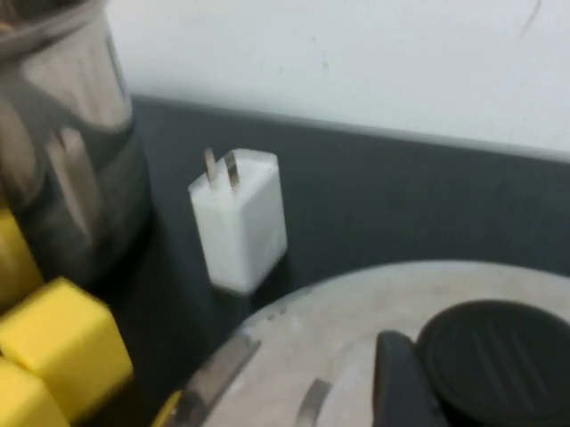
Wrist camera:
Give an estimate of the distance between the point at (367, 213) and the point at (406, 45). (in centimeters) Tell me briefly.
Somewhere around 12.1 centimetres.
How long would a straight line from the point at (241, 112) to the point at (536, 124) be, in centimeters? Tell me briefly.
24.3 centimetres
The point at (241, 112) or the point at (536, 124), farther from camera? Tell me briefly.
That's the point at (241, 112).
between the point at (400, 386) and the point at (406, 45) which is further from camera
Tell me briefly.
I'd go with the point at (406, 45).
